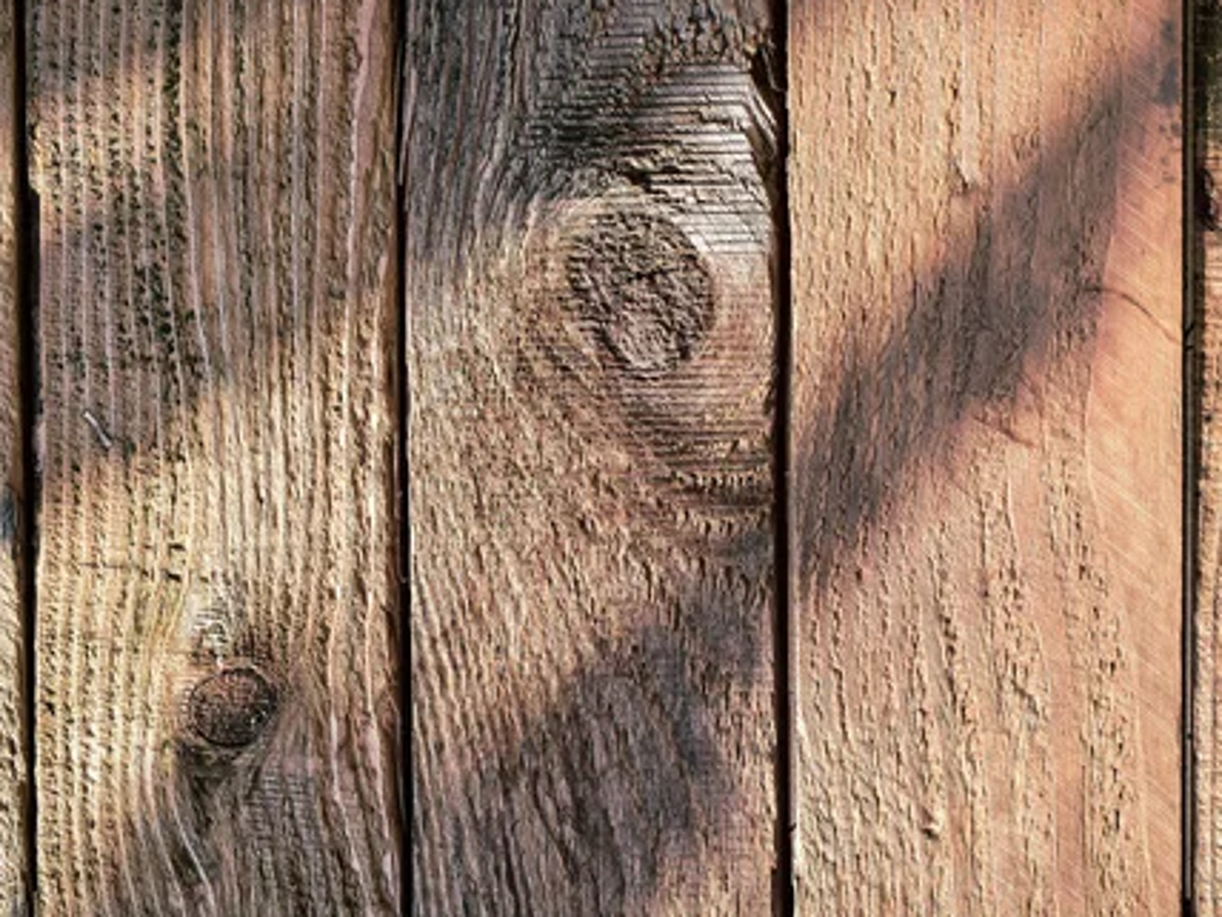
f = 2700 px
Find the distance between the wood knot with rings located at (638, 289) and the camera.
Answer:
I'd estimate 77.7cm.
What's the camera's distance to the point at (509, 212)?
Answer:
It's roughly 78.2cm from the lens.
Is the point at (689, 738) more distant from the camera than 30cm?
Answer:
yes
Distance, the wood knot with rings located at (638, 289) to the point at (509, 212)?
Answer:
They're about 4.4cm apart.
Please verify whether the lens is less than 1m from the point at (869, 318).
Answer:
yes
